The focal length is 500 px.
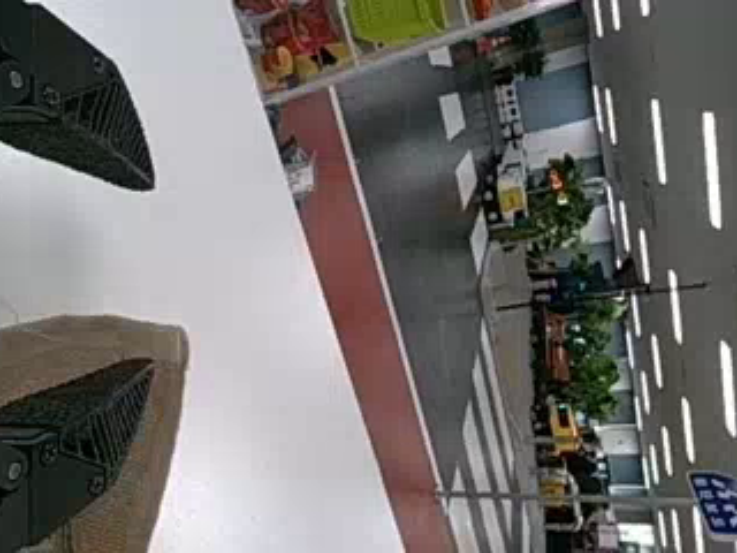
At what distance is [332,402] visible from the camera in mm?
494

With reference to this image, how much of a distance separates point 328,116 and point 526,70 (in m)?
12.357

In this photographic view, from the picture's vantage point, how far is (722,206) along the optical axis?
552.7 cm

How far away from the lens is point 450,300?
16.592 feet

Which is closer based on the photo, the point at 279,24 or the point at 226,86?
the point at 226,86

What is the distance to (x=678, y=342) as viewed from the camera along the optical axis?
8596 millimetres

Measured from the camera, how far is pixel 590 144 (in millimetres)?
13505

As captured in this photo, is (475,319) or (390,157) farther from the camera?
(475,319)

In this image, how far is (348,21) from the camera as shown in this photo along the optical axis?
123.0 centimetres

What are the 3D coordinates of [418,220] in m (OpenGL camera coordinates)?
(0.422, 0.494, -4.404)

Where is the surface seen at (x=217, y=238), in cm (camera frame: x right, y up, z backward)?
(-11.2, 2.8, -36.3)

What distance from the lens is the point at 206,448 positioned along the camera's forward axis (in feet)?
1.054

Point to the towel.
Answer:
(139, 335)

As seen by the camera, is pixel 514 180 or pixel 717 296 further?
pixel 514 180

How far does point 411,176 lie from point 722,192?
3498 mm

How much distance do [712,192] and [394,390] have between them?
4644 millimetres

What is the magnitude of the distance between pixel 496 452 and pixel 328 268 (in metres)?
4.294

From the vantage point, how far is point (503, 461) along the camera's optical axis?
20.374 ft
